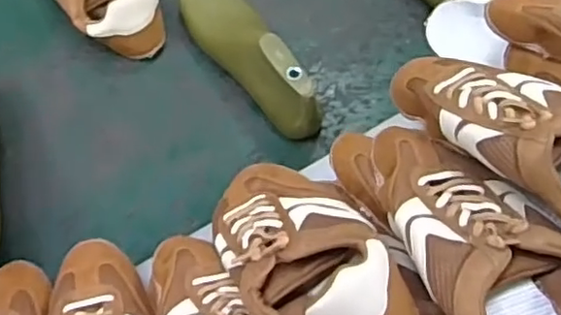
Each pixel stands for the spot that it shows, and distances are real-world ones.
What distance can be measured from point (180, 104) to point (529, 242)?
0.432m

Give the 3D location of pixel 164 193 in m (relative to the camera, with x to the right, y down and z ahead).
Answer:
(-0.123, 0.038, 0.659)

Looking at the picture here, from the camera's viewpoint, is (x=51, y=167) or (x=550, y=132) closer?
(x=550, y=132)

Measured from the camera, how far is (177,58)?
0.753 m

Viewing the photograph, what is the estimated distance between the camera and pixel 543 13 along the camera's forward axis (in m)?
0.499

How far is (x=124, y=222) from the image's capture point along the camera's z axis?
0.640 meters

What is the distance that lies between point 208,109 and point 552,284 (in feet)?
1.369

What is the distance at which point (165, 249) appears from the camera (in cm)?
53.6

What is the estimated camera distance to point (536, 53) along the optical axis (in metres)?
0.520

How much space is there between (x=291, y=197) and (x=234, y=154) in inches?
6.32

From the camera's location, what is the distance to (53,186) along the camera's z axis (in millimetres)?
662

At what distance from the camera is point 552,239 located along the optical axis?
41.6cm

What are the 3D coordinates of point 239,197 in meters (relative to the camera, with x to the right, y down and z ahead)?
(-0.037, 0.036, 0.563)

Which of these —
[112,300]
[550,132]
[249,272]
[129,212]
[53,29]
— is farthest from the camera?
[53,29]

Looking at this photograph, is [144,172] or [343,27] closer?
[144,172]

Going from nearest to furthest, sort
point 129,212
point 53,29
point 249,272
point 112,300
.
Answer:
1. point 249,272
2. point 112,300
3. point 129,212
4. point 53,29

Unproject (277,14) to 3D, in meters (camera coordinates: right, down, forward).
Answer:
(-0.004, -0.184, 0.789)

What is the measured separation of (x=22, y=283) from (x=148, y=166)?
0.626 feet

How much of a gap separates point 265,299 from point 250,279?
0.019 meters

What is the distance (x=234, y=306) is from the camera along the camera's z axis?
0.474m

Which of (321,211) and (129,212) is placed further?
(129,212)

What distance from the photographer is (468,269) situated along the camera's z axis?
40.6cm

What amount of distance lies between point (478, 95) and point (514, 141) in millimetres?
56
